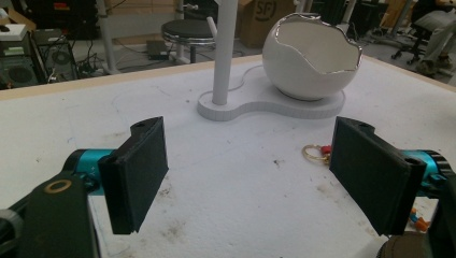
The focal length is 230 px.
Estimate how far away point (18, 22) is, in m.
1.787
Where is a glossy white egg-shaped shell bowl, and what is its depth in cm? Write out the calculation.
Location: (318, 72)
Edge pixels: (268, 36), (348, 82)
Span in the image = √((348 - 268)² + (82 - 36)²) = 92 px
True span ≈ 12.3 cm
Distance = focal length · true span / span in the image = 230 · 12.3 / 92 = 30.8 cm
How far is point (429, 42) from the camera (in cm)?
247.7
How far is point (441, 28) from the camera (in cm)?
234.1
